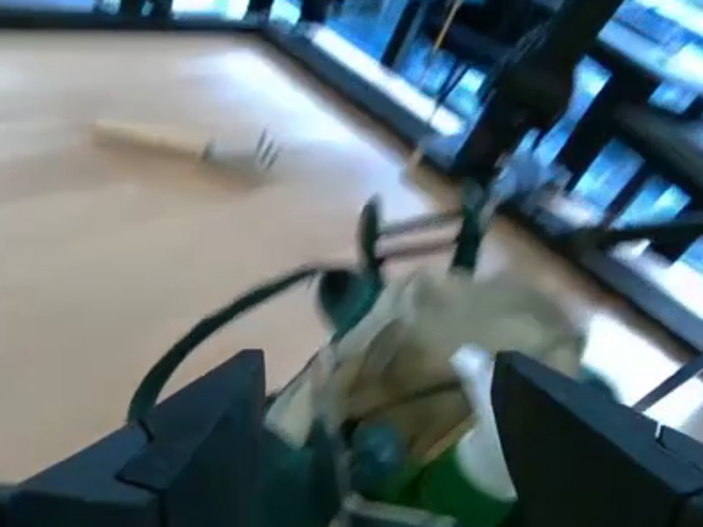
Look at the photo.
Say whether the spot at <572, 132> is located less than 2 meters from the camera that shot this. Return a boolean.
true
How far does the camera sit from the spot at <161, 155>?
0.497 meters
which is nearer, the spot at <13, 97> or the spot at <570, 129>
the spot at <13, 97>
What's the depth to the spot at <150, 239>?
0.411 meters
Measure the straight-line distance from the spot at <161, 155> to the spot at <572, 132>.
0.953 meters
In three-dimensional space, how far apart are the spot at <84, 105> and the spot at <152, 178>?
0.113 meters
